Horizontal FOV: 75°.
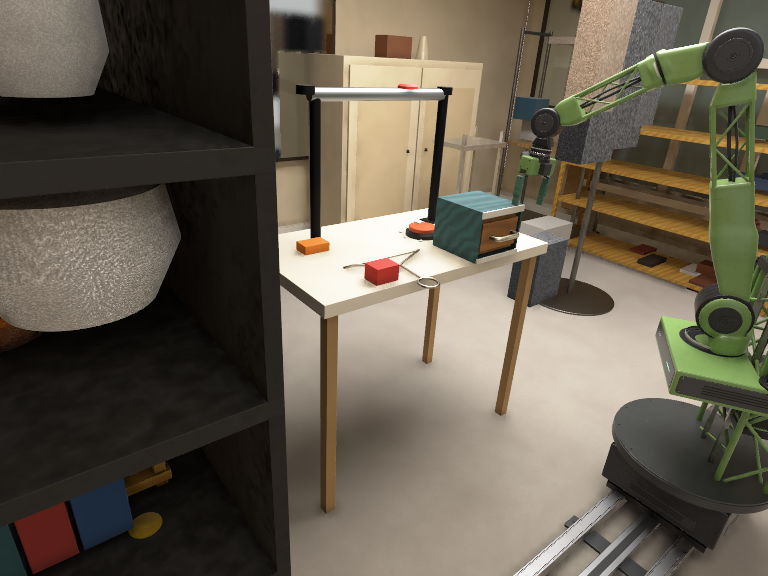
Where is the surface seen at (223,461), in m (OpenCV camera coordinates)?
(-0.349, 0.378, 1.088)

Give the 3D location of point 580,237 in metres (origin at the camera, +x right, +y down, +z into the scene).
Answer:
(1.218, -0.313, 3.098)

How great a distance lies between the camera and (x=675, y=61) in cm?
127.7

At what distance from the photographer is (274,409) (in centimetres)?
79.5

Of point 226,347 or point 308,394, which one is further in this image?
point 308,394

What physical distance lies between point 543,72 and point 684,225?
6.212ft

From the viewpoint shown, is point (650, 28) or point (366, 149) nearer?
point (650, 28)

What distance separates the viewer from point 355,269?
1.497 metres

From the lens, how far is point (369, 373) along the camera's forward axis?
2.362 metres

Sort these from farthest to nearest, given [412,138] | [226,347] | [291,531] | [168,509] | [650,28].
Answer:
[412,138]
[650,28]
[291,531]
[168,509]
[226,347]

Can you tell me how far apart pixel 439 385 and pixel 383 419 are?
362mm

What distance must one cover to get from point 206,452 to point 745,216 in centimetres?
150.2

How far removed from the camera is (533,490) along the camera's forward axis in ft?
5.799

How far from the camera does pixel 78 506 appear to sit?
920 mm

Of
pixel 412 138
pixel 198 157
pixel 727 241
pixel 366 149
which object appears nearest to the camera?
pixel 198 157

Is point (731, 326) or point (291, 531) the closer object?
point (731, 326)

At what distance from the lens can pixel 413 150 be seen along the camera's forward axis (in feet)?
12.284

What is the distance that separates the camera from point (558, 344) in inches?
106.35

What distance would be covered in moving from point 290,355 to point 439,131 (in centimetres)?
129.2

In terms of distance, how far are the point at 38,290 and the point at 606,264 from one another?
3.874 meters

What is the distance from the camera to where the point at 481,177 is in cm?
519.1

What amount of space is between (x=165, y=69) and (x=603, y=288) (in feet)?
10.567

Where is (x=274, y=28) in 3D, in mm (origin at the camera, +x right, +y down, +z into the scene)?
(-715, -1694, 3262)
